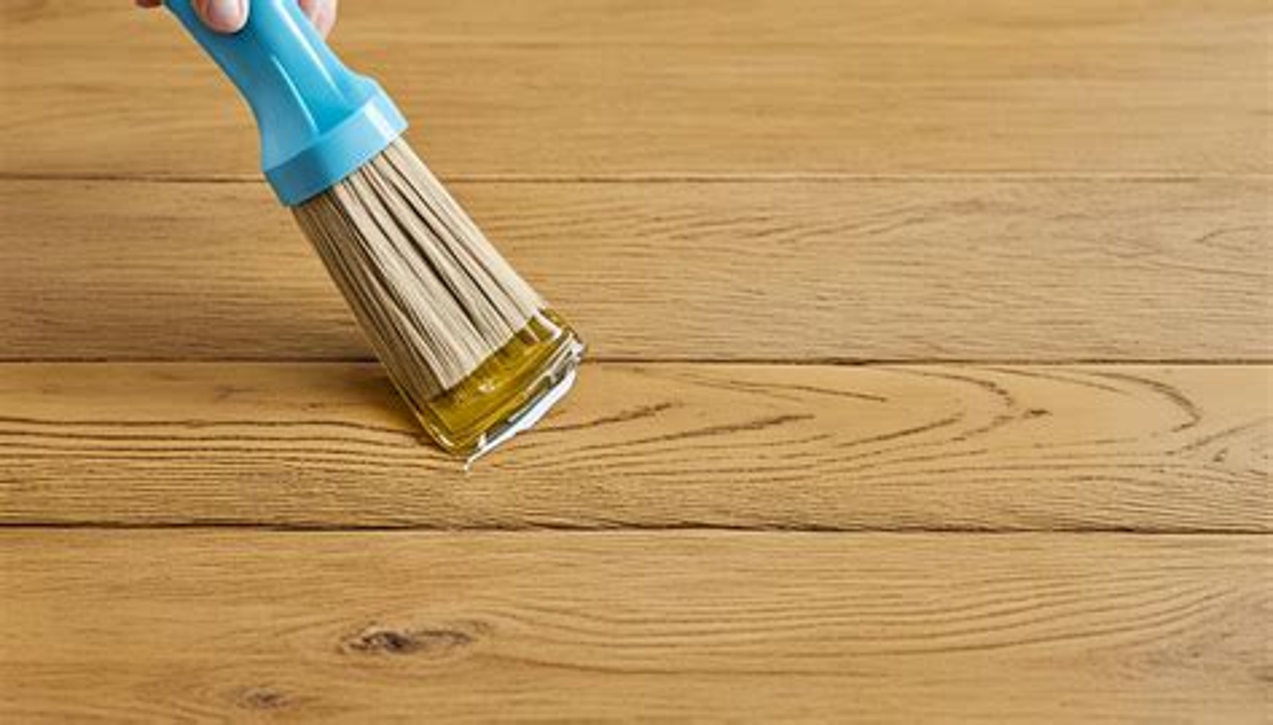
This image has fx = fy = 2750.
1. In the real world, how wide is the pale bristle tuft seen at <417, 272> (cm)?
3.3
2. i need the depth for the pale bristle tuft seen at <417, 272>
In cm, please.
60.6
